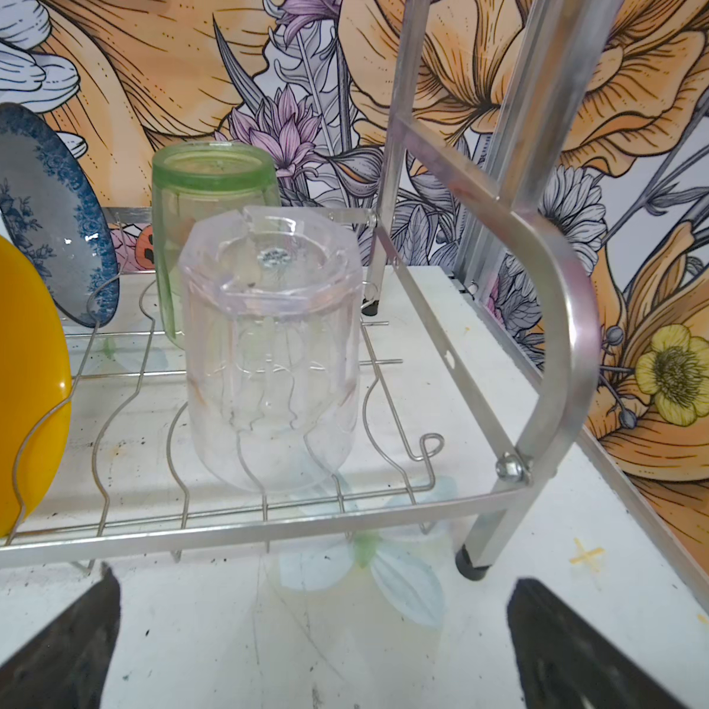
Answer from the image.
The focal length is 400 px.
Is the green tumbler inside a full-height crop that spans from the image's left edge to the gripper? Yes.
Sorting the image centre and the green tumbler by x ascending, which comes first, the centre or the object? The object.
